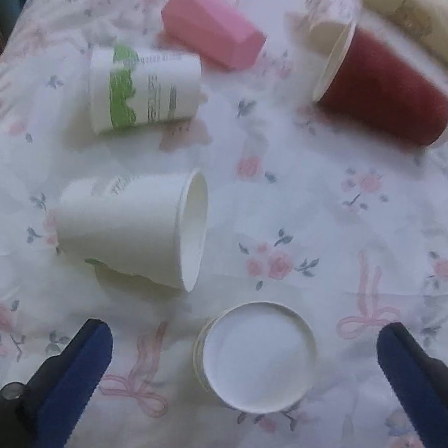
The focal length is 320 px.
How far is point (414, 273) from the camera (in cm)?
23.0
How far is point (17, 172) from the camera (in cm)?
21.3
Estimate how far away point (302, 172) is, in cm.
25.2
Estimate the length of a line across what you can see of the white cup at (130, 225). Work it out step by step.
Physical size ≈ 5.5 cm
Opposite edges: (124, 273), (137, 175)
Apparent size = √((137 − 124)² + (273 − 175)²) = 99 px
